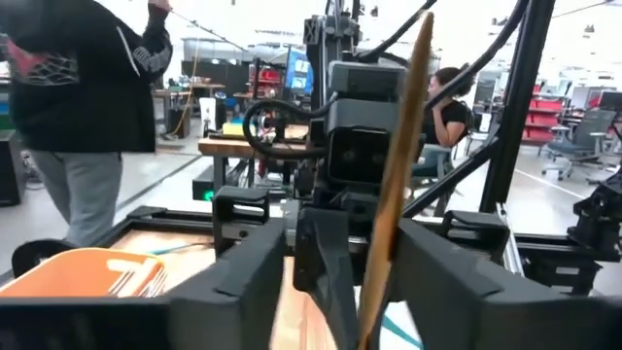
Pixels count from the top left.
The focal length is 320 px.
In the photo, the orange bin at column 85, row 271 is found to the left of the gripper.
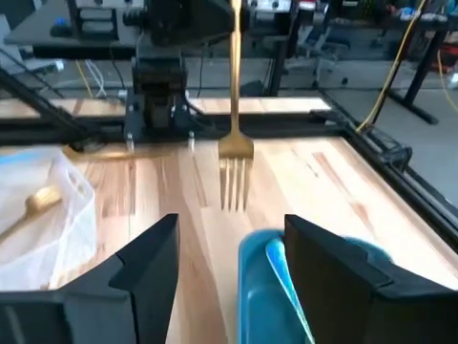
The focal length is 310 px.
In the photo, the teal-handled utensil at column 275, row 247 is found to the right of the gripper.
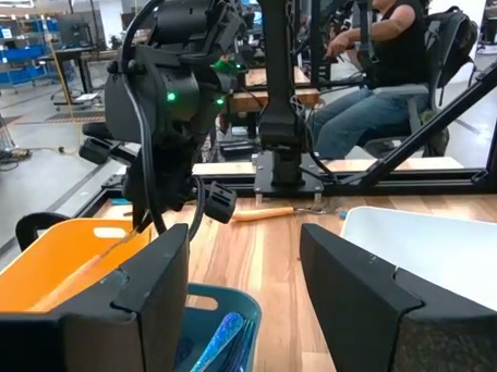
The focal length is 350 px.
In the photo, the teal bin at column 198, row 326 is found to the left of the gripper.
